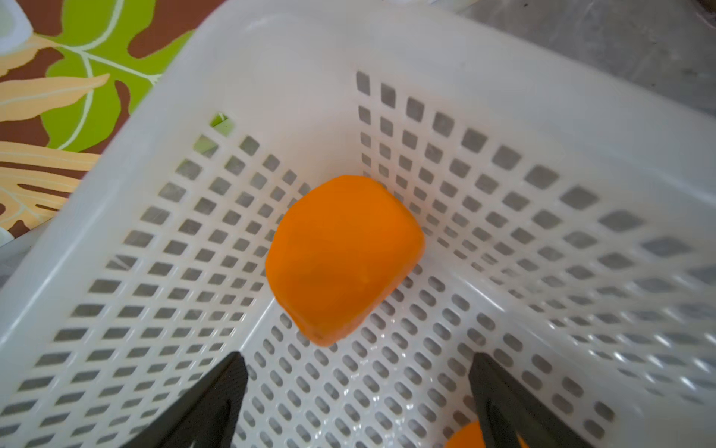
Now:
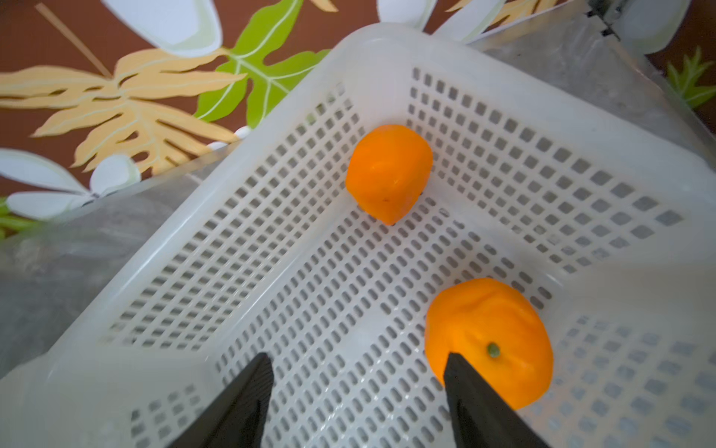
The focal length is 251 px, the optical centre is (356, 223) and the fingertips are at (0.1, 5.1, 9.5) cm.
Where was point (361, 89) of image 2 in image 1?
[264, 117]
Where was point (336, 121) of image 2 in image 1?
[233, 177]
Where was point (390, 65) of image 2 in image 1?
[312, 66]
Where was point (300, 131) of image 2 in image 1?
[170, 196]
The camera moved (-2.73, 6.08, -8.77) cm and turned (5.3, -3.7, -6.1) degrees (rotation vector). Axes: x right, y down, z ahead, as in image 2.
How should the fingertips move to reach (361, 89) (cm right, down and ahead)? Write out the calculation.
In image 1: (264, 117)
Lens distortion: small
Without the rotation = (264, 117) rotated by (-5.3, 3.7, 6.1) degrees = (295, 137)
Disparity in x = 295 − 361 = -66 px
Pixels from centre = 295 − 356 = -61 px
Depth = (focal length × move right − pixels from centre × move ahead) ÷ disparity = (251 × (-2.73) − (-61) × (-8.77)) ÷ (-66) = (-685.23 − 534.97) ÷ (-66) = -1220.2 ÷ (-66) = 18.5 cm
Right of the camera ≈ 0.4 cm
Down from the camera ≈ -9.2 cm
Offset = (right, down, depth) − fingertips = (0.4, -9.2, 18.5) − (0.1, 5.1, 9.5) = (0.3, -14.3, 9.0) cm
Between the fingers? no
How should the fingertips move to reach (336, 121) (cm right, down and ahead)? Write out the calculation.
In image 1: (233, 177)
Lens distortion: small
Without the rotation = (233, 177) rotated by (-5.3, 3.7, 6.1) degrees = (258, 190)
Disparity in x = 258 − 336 = -78 px
Pixels from centre = 258 − 356 = -98 px
Depth = (focal length × move right − pixels from centre × move ahead) ÷ disparity = (251 × (-2.73) − (-98) × (-8.77)) ÷ (-78) = (-685.23 − 859.46) ÷ (-78) = -1544.69 ÷ (-78) = 19.8 cm
Right of the camera ≈ -1.6 cm
Down from the camera ≈ -7.5 cm
Offset = (right, down, depth) − fingertips = (-1.6, -7.5, 19.8) − (0.1, 5.1, 9.5) = (-1.7, -12.6, 10.3) cm
Between the fingers? no
